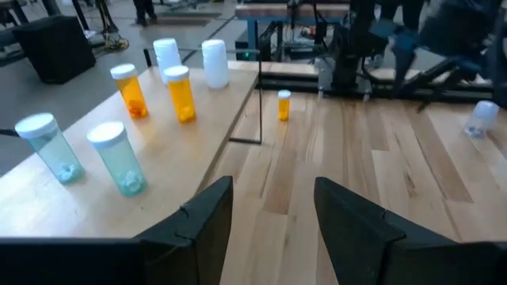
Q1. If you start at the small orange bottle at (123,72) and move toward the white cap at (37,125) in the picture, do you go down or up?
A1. Down.

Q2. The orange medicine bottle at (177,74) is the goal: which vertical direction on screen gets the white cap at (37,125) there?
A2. Up.

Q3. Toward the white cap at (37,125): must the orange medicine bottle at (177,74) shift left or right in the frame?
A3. Left.

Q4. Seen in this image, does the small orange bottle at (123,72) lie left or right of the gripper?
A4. Left.

